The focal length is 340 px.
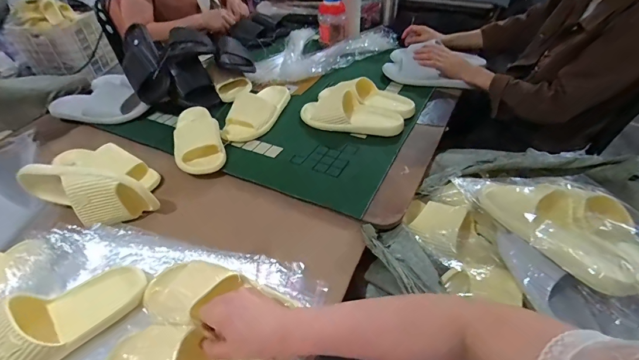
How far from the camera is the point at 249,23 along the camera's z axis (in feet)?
4.111

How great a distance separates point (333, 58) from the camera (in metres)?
1.074

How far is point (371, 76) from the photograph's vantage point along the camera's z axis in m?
0.982

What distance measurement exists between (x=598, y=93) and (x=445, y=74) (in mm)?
348

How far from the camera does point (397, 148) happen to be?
0.722 m

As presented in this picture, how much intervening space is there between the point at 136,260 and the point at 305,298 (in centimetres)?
28.1

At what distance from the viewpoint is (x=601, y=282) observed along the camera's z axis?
0.419m

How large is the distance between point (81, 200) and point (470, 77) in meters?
0.941

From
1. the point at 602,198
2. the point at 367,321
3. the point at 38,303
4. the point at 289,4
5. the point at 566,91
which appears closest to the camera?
the point at 367,321

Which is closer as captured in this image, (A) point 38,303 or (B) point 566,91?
(A) point 38,303

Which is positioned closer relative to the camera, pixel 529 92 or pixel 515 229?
pixel 515 229

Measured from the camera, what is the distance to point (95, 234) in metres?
0.567

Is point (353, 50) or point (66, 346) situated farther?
point (353, 50)

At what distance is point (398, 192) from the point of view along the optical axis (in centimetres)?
64.2

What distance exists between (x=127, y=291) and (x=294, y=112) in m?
0.539

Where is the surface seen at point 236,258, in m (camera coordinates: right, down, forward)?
(-0.132, 0.126, 0.537)

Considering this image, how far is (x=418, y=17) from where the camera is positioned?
1.283 m

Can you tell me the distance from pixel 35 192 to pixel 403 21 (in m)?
1.272

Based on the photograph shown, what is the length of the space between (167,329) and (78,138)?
0.642m

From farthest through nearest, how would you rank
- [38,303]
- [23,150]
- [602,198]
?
[23,150] > [602,198] > [38,303]

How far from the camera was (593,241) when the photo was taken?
1.604 feet

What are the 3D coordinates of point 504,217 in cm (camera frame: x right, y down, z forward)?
(29.8, 6.1, 54.4)

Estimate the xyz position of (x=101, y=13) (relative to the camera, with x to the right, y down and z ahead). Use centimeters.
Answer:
(-89.4, -68.3, 138.1)
